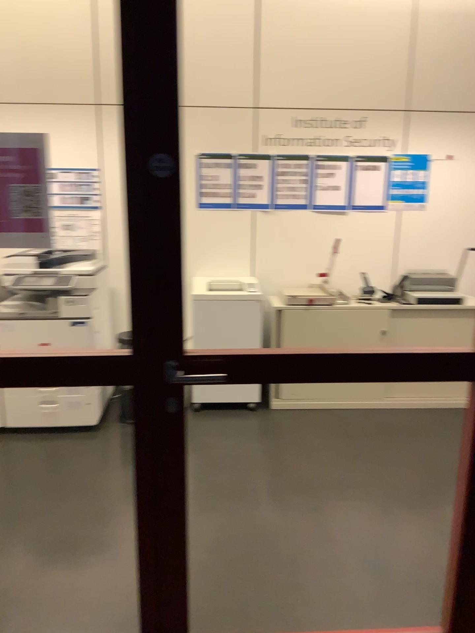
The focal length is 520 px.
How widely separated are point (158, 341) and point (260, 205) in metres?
2.72

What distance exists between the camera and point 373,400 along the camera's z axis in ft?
12.8

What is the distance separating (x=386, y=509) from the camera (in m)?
2.61

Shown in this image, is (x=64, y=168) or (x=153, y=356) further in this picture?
(x=64, y=168)

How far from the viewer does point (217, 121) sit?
3854 millimetres

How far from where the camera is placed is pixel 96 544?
2330mm

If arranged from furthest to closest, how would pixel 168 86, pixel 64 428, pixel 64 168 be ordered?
1. pixel 64 168
2. pixel 64 428
3. pixel 168 86

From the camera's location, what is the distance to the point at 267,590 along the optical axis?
2086 mm

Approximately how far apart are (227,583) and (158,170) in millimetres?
1661

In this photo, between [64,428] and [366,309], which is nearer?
[64,428]

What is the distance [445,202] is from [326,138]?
1068 mm

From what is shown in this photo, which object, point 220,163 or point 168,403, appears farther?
point 220,163

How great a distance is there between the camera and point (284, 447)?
3277 millimetres

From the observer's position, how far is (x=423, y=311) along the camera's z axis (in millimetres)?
3797

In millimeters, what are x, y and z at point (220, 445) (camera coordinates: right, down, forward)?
(-104, 860, 3324)

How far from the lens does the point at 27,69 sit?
368 centimetres

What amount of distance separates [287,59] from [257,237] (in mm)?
1298

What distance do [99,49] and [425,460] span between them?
11.3ft

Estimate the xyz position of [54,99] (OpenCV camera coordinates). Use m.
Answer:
(-1.28, -1.49, 3.70)

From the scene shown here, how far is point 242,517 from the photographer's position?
8.40ft

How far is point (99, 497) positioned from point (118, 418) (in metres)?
0.89

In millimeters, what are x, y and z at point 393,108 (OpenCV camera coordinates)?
(1176, -1506, 3930)

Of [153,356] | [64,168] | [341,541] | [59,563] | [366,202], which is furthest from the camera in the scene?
[366,202]
